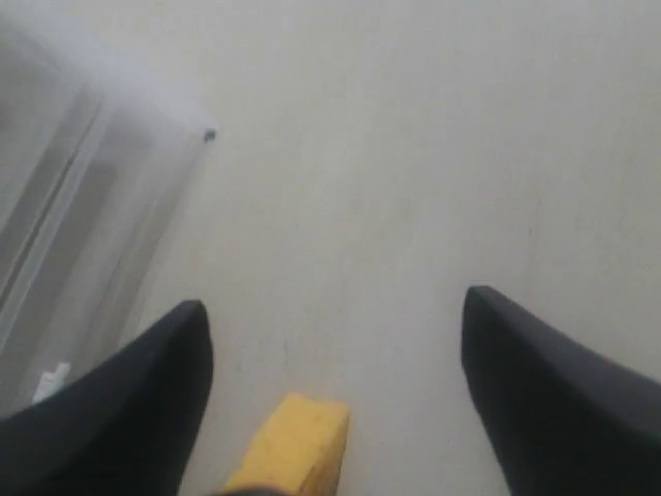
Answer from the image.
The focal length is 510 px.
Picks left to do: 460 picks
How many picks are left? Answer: 460 picks
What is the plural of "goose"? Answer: Geese
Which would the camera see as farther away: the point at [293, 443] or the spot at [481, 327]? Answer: the point at [293, 443]
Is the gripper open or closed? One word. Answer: Open
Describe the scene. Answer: A wrist camera looks down at a plain, pale surface, with two dark, blurry gripper fingers reaching in from the lower corners. A yellow block-like object sits near the bottom between them. A clear plastic container or panel stands at the upper left.
